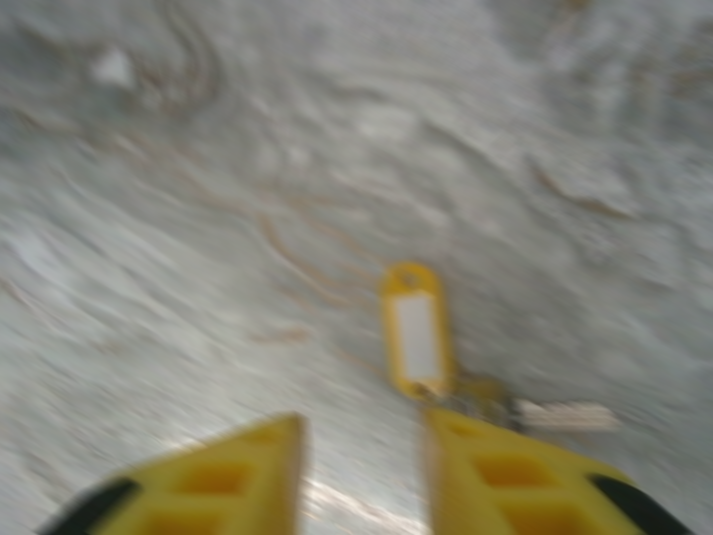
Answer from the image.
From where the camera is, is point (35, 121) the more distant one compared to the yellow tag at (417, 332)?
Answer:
yes
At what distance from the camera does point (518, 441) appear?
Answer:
~3.0in
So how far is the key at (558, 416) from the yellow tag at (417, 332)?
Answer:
~2.1in
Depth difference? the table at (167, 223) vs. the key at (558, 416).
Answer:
~1.6in
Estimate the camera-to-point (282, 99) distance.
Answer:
~7.1in
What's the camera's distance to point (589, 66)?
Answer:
~6.1in
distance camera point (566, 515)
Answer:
~2.3in
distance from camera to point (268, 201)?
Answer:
~6.9in
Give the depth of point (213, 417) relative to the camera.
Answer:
~6.7in
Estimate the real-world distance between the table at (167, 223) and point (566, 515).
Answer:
~6.9in
